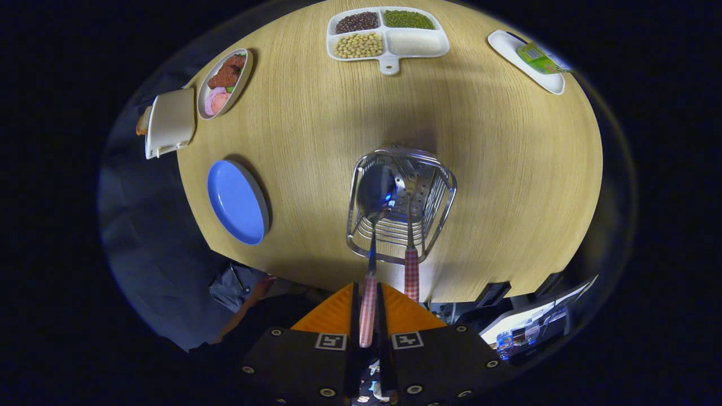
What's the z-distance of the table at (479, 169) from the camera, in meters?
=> Roughly 0.191 m
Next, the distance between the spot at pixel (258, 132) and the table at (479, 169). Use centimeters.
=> Roughly 34.1 cm
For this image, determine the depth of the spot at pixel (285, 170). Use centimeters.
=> Roughly 27.2 cm
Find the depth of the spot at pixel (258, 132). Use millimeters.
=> Roughly 251 mm
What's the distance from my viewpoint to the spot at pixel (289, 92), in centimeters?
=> Roughly 20.2 cm
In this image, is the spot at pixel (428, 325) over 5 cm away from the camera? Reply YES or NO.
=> YES
